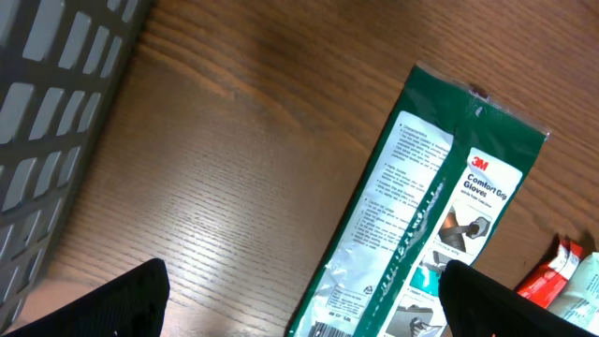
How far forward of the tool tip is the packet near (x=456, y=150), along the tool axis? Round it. approx. 7 inches
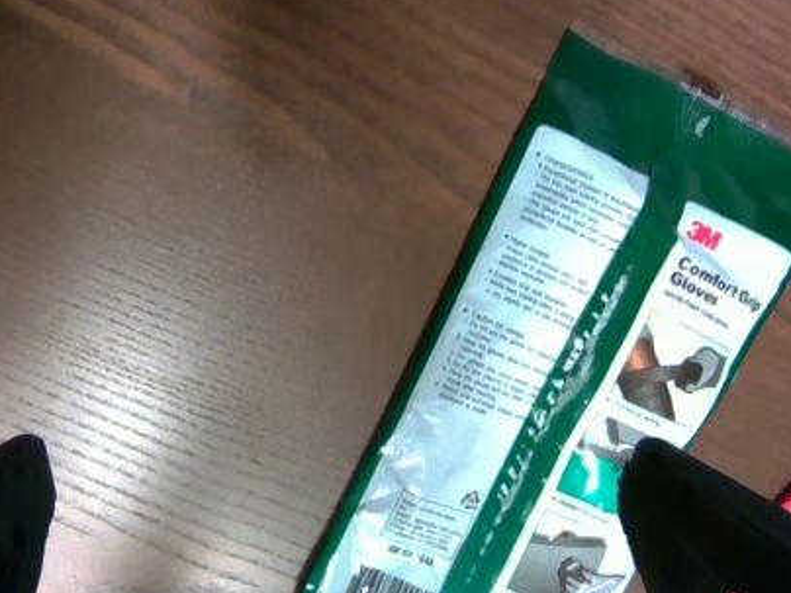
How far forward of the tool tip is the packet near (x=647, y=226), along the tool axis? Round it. approx. 6 inches
